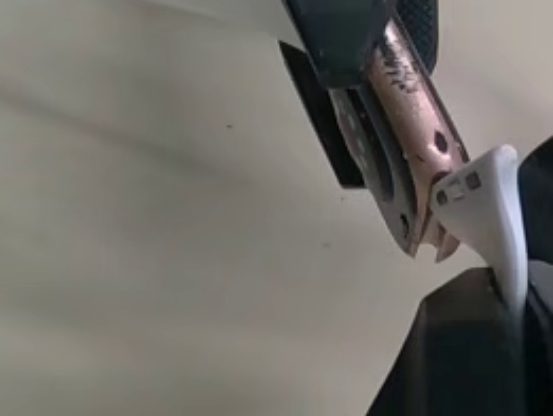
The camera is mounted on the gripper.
The point at (39,32) vs the point at (172,364): how much deeper into the scene is the first? (in millimeters) Reply in plain English.
Answer: I'd say 33 millimeters.
The point at (424,179) vs the point at (549,315): how much deeper into the scene is the first? (in millimeters) Reply in plain English.
Answer: I'd say 24 millimeters.
I'd like the distance from the camera to the point at (60,122). (in millimeters) Reply in plain English.
Answer: 209 millimeters or so.
Of the point at (172,330) and the point at (473,168), is the latter farther from the camera? (Y/N)
Answer: N
